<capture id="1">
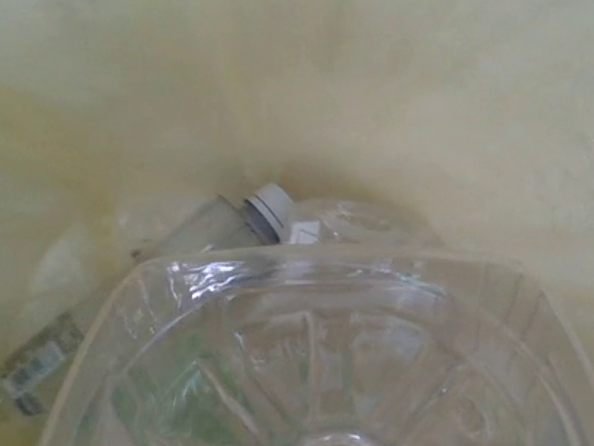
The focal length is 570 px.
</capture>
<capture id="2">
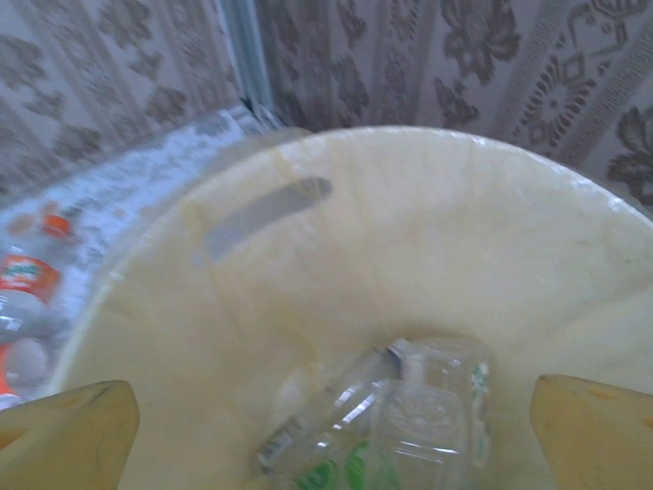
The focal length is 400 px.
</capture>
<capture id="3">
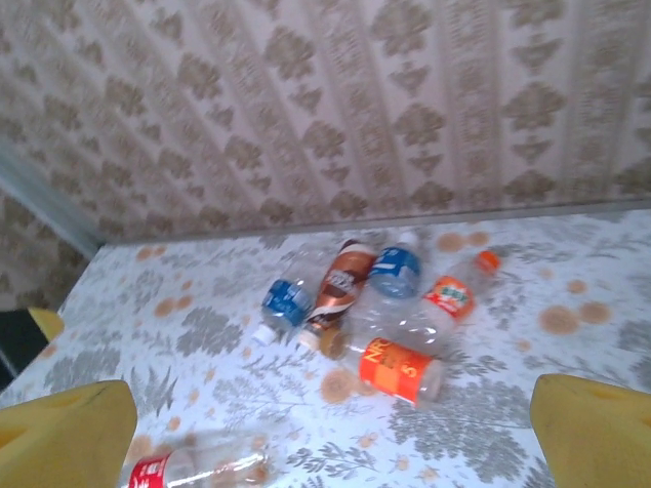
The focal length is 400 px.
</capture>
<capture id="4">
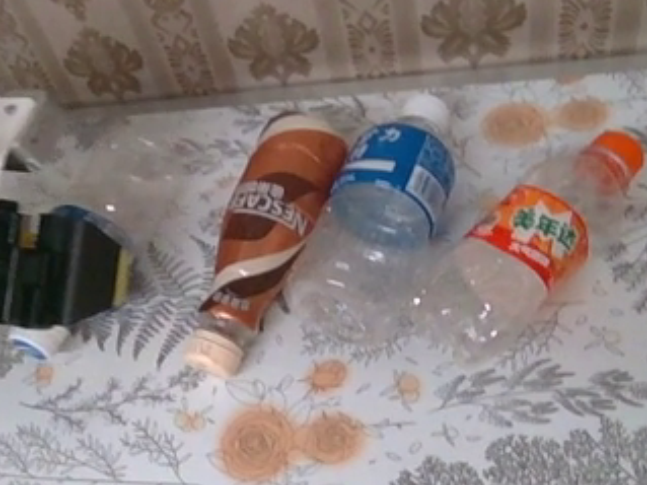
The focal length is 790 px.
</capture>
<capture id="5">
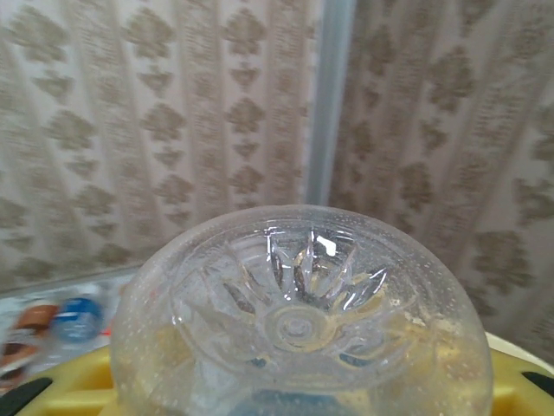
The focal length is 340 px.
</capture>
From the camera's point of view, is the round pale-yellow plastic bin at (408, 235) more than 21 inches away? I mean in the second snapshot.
no
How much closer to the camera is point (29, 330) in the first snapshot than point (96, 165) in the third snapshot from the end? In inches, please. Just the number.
18.5
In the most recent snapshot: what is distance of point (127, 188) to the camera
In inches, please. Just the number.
24.2
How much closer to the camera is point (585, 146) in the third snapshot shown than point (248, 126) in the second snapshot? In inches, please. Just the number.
4.5
